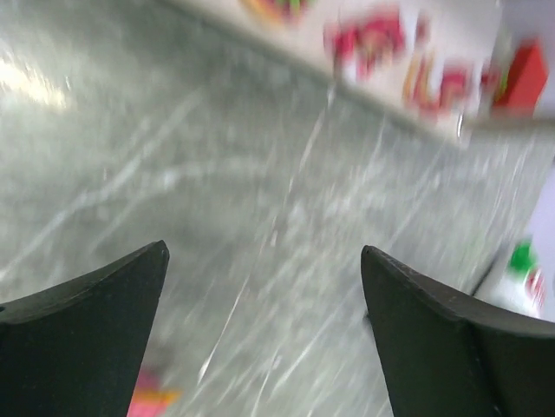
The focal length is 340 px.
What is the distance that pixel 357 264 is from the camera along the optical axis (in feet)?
1.380

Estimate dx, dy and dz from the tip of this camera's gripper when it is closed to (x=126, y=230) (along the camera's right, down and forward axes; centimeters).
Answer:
(-11.1, -0.2, 11.3)

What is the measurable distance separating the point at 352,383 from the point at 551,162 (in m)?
0.647

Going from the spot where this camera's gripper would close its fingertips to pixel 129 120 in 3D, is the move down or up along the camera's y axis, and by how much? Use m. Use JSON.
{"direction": "up", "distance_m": 0.085}

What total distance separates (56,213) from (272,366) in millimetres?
264

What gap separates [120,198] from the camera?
0.841 feet

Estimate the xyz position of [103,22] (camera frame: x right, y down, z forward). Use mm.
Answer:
(-119, -129, 231)

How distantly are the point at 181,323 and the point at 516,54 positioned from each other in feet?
2.109

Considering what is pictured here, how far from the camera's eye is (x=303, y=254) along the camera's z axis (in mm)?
368

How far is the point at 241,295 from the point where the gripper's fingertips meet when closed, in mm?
197

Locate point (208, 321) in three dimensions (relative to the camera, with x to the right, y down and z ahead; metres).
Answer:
(-0.063, 0.103, 0.317)

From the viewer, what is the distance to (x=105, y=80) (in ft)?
0.779

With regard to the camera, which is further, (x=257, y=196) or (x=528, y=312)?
(x=528, y=312)

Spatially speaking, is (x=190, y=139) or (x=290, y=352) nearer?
(x=190, y=139)

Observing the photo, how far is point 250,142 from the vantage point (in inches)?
12.19

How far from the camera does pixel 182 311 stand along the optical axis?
30.1 centimetres

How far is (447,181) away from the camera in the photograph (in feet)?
1.645

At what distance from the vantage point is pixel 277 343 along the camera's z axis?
1.212ft

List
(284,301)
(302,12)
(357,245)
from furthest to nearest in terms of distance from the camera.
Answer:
(357,245)
(284,301)
(302,12)

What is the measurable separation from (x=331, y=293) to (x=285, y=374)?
10.6cm

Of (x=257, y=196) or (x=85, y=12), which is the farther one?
(x=257, y=196)

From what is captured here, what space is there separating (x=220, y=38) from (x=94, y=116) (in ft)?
0.389

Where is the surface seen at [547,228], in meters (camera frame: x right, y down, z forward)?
(0.583, 0.037, 0.720)

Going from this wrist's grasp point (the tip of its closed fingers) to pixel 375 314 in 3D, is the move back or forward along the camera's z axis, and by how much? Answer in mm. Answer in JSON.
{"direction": "back", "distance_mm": 23}

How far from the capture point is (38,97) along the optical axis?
0.715 feet

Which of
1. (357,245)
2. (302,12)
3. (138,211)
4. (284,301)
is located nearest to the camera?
(302,12)

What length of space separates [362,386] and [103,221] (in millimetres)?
409
